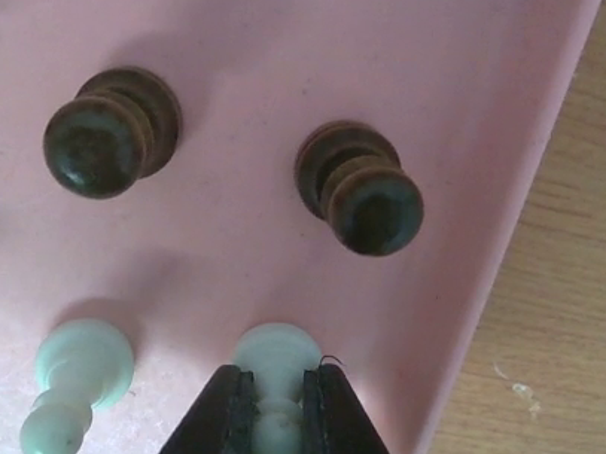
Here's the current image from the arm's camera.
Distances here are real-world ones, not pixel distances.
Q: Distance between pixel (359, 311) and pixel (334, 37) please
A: I'd say 4.5 centimeters.
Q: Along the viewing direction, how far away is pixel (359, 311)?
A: Somewhere near 10.0 centimeters.
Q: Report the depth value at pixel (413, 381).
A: The depth is 9.8 centimeters.
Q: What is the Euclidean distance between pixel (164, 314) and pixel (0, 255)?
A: Straight line: 2.8 centimeters.
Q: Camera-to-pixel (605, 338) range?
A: About 11.0 centimeters.
